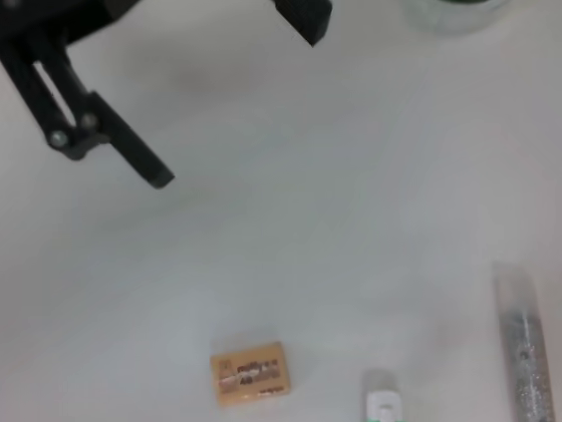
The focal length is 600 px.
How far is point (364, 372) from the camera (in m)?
0.264
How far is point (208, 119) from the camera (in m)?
0.294
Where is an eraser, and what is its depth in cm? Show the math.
Position in the image: (250, 374)
Edge pixels: (213, 382), (286, 367)
Apparent span = √((286 - 213)² + (382 - 367)²) = 75 px
Physical span ≈ 3.2 cm
Distance = focal length · physical span / apparent span = 600 · 3.2 / 75 = 25.6 cm
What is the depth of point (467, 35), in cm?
28.9
